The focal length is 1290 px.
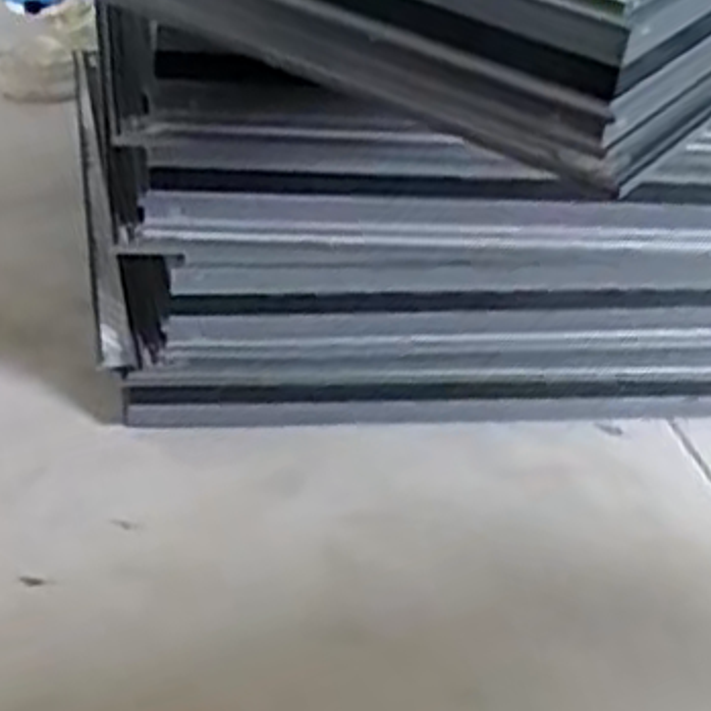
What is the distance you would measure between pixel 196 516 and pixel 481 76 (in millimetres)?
362

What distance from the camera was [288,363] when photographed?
3.032 feet

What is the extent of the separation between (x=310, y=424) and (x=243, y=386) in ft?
0.211

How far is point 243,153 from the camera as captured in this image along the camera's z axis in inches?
32.40

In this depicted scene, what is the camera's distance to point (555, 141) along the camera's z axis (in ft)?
2.178

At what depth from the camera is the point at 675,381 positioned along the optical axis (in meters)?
1.022

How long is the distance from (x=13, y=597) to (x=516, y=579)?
0.327m

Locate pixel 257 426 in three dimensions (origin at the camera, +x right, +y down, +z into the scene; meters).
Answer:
(-0.073, 0.053, 0.951)

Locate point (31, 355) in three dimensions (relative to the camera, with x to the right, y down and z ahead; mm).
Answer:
(-260, 0, 1019)

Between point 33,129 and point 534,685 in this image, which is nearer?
point 534,685

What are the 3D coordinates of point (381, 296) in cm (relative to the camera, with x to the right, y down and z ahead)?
(1.8, -4.1, 90.6)

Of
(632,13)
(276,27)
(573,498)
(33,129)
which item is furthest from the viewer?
(33,129)

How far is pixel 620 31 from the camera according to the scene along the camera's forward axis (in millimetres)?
623

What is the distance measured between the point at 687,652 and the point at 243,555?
0.294 m

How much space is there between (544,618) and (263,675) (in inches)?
7.64

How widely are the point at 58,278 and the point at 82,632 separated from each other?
1.253 ft

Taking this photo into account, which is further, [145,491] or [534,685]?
[145,491]

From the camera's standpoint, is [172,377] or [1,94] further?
[1,94]

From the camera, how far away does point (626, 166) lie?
66.3cm

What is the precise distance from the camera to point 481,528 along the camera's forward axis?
88.6cm

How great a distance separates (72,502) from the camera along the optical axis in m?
0.870

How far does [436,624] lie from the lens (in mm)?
807

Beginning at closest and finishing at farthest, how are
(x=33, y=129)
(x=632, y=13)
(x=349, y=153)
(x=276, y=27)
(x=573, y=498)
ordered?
(x=632, y=13) → (x=276, y=27) → (x=349, y=153) → (x=573, y=498) → (x=33, y=129)
